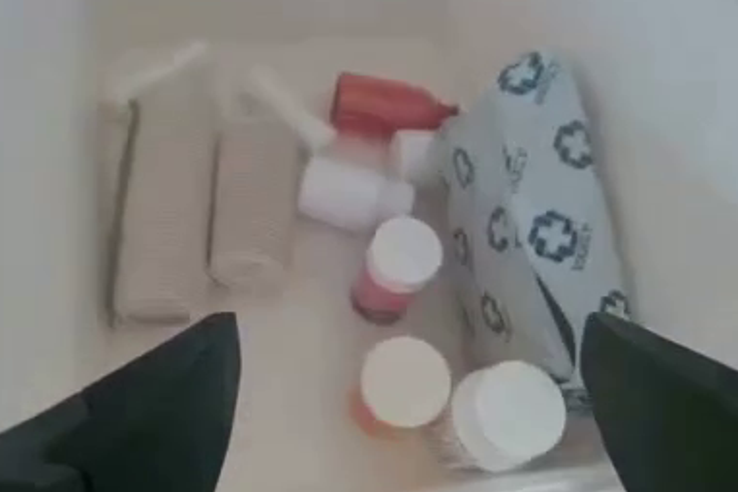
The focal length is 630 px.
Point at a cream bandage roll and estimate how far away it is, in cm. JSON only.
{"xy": [260, 155], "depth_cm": 39.6}
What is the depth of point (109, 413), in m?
0.07
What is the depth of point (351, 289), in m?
0.39
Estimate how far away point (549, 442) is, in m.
0.29
